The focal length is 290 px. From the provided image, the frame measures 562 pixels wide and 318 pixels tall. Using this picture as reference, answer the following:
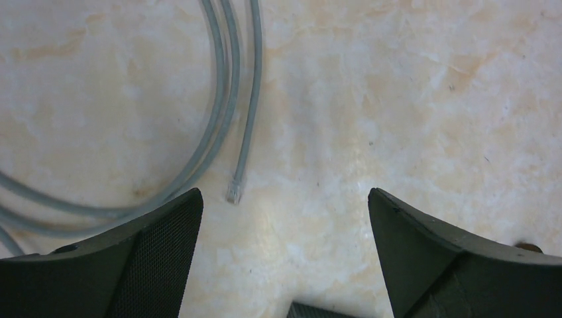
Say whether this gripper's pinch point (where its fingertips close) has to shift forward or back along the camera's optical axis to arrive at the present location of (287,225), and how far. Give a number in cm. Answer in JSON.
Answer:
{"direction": "forward", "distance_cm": 11.7}

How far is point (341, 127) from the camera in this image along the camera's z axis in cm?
26.7

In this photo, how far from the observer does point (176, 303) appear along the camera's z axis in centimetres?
11.4

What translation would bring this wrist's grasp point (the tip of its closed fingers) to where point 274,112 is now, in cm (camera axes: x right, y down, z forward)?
(-1.0, -6.1, 10.7)

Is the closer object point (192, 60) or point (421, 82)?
point (192, 60)

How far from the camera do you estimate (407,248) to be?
4.02 inches

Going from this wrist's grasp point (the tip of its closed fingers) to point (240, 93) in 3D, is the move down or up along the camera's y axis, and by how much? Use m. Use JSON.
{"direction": "up", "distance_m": 0.077}

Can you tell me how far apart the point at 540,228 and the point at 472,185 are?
0.101 m

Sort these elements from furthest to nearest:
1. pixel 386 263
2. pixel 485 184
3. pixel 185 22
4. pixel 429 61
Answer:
pixel 485 184 > pixel 429 61 > pixel 185 22 > pixel 386 263

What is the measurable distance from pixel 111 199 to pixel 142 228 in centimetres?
18.1

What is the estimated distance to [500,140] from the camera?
295 millimetres

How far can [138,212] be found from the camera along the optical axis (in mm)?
245

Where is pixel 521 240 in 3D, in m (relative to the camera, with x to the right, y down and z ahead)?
(0.258, 0.088, 0.309)

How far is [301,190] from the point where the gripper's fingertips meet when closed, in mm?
118

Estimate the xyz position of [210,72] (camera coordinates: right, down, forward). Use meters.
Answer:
(-0.065, -0.074, 0.245)

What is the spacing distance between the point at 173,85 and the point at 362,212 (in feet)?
0.680

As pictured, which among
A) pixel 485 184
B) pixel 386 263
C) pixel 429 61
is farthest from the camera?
pixel 485 184

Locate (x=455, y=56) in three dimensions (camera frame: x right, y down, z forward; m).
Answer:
(0.167, -0.101, 0.279)

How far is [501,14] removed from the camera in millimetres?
283

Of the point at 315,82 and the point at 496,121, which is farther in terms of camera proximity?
the point at 496,121

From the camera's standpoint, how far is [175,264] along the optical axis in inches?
4.40

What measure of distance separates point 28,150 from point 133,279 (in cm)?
22.5

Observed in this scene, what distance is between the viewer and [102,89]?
233 mm

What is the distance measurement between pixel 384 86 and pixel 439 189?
0.388ft

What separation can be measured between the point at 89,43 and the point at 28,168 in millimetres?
113

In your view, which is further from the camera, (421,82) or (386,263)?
(421,82)

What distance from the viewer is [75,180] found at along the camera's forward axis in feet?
0.773
